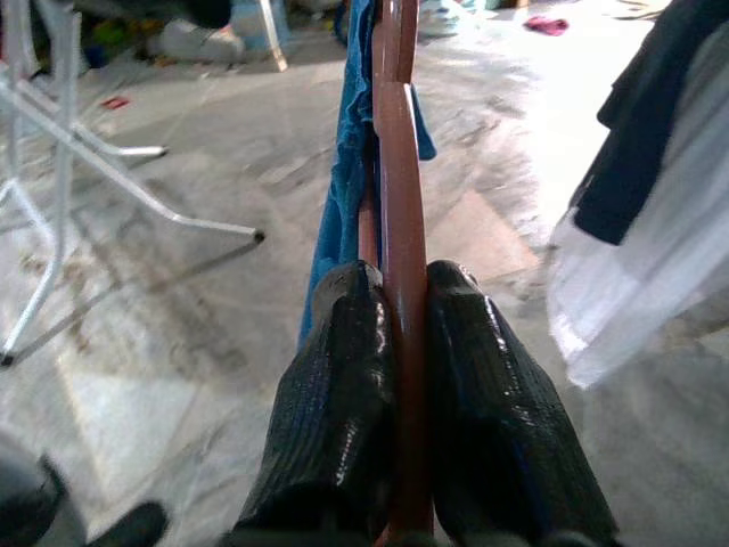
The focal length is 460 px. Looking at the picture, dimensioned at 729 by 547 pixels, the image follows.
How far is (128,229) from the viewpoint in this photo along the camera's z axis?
1.133m

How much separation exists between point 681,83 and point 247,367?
2.595ft

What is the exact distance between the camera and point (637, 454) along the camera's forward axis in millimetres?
782

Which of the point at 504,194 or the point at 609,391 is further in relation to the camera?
the point at 504,194

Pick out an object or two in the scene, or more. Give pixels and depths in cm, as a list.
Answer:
- pink bar (398, 194): 9.2 cm

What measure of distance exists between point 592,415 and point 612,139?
1.606 feet

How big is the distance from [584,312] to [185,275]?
0.823 metres

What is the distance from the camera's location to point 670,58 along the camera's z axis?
1.777 ft

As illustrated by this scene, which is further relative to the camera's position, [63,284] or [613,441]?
[63,284]

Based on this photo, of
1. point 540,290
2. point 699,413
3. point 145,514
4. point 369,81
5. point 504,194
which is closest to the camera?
point 369,81

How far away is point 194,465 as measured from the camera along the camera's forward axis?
749mm

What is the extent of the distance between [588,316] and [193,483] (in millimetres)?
719

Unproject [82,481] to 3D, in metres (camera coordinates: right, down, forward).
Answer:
(-0.446, 0.337, 0.733)

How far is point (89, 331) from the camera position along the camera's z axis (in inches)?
36.45

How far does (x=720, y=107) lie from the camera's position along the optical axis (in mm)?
570

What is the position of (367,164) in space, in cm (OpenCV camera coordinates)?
(0.1, -2.8, 12.4)

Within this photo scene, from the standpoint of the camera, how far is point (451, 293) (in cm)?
7.5

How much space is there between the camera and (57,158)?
2.732 feet
